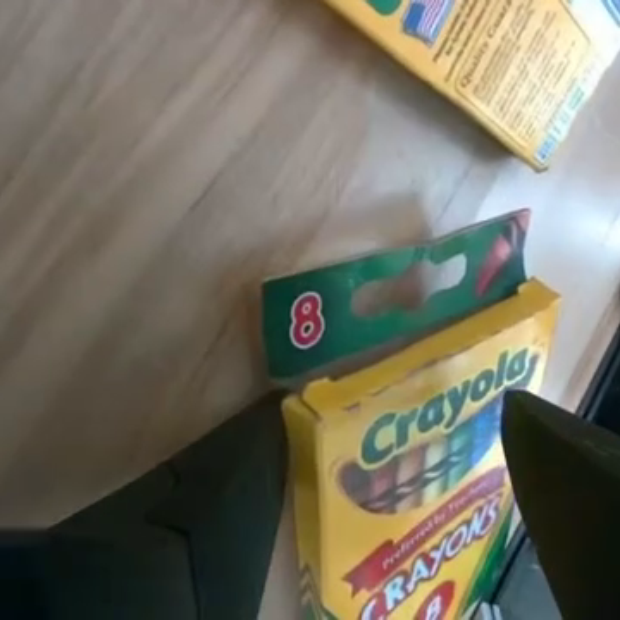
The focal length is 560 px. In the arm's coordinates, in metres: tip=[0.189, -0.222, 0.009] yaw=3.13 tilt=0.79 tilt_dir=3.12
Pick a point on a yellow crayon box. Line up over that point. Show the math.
Yellow crayon box: at (403, 493)
Going straight down, the gripper lands at: (402, 412)
Offset right in the image ~ -0.004 m
Offset up in the image ~ -0.015 m
Image right, in the arm's axes = (cos(yaw), sin(yaw)) = (cos(3.13), sin(3.13)) = (-1.000, 0.012)
Image up, in the arm's axes = (-sin(yaw), cos(yaw)) = (-0.012, -1.000)
Move = offset right * image right + offset up * image up = -0.004 * (-1.000, 0.012) + (-0.015) * (-0.012, -1.000) = (0.004, 0.015) m
New position = tip + move = (0.189, -0.222) + (0.004, 0.015) = (0.193, -0.207) m
Length of the move = sqrt(0.004**2 + 0.015**2) = 0.016 m
Lined up before the move (within 0.02 m)? 0.016 < 0.02, so yes
